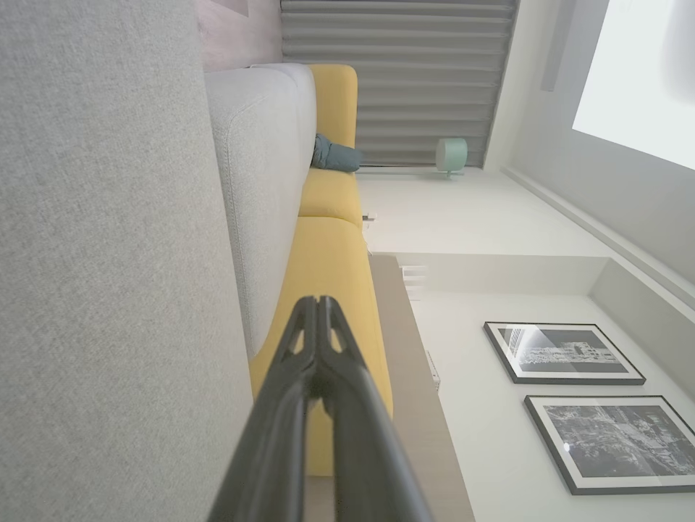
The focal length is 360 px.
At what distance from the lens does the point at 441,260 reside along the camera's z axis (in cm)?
215.7

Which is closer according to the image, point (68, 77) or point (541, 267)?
point (68, 77)

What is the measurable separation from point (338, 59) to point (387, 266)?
2297 millimetres

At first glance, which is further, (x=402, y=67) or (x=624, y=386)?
(x=402, y=67)

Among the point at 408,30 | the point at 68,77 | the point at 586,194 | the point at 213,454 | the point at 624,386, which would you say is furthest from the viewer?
the point at 408,30

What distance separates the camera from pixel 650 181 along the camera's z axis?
2215mm

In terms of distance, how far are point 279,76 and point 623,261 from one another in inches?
84.33

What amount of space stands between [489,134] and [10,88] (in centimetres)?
402.9

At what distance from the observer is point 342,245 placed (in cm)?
149.1

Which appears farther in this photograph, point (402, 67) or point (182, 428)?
point (402, 67)

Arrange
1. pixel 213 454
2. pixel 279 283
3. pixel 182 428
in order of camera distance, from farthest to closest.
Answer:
pixel 279 283, pixel 213 454, pixel 182 428

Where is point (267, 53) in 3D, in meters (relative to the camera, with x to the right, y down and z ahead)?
(-0.581, -1.504, 2.556)

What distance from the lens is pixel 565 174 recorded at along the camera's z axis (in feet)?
9.761

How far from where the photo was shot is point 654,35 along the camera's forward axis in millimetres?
2265

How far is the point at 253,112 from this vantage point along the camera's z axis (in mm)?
687

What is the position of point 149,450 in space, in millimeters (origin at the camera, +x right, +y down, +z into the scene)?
(-135, 129, 222)

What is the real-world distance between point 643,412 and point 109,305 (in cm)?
199.1

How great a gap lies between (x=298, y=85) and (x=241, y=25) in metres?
0.625

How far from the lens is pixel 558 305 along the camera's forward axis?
2204mm

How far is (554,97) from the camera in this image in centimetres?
315.7

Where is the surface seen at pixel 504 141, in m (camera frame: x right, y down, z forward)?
(1.551, -1.188, 3.686)

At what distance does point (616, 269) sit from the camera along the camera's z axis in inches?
83.86

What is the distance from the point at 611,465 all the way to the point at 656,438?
0.941 ft
